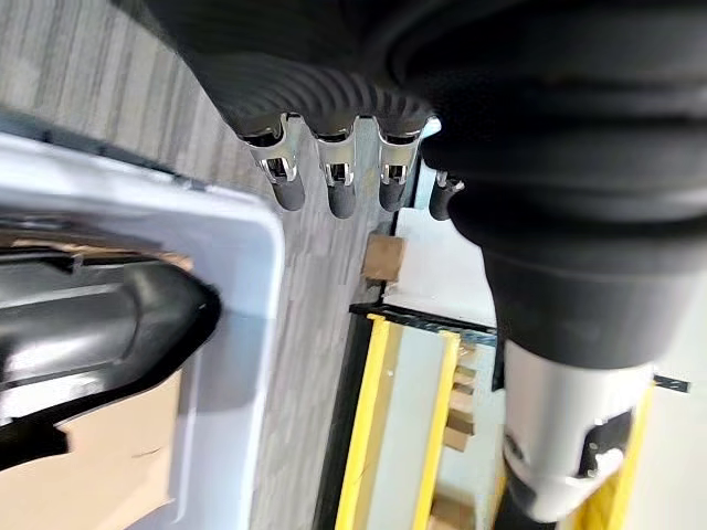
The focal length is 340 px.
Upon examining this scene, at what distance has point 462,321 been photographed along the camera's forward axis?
4.855ft

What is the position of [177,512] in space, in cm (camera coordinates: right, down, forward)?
(-20.4, 25.3, 38.5)

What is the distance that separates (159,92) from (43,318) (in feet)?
1.66

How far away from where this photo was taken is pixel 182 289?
1.012ft

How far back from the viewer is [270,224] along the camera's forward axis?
32.3cm

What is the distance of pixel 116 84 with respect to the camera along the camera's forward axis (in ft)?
1.68

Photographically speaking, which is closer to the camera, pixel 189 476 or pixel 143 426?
pixel 143 426

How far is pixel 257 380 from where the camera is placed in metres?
0.37

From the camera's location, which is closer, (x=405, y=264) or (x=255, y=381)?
(x=255, y=381)

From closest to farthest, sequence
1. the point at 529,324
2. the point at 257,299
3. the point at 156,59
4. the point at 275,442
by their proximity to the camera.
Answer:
the point at 529,324
the point at 257,299
the point at 156,59
the point at 275,442

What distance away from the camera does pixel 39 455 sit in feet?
0.74

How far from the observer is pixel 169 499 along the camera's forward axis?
37.3 centimetres

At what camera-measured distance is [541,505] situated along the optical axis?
7.2 centimetres

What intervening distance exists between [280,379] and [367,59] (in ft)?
3.41

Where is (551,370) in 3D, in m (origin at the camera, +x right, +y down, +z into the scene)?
(0.034, 0.015, 0.062)

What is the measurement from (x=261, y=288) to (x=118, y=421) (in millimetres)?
158

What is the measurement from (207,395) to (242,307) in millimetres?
107

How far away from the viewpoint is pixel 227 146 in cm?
72.3

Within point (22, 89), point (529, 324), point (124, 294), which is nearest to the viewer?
point (529, 324)

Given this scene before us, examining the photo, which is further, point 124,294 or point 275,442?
point 275,442

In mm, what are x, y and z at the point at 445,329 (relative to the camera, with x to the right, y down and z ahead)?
(337, 179, 1380)

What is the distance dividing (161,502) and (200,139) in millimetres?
598

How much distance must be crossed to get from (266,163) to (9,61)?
19.85 inches
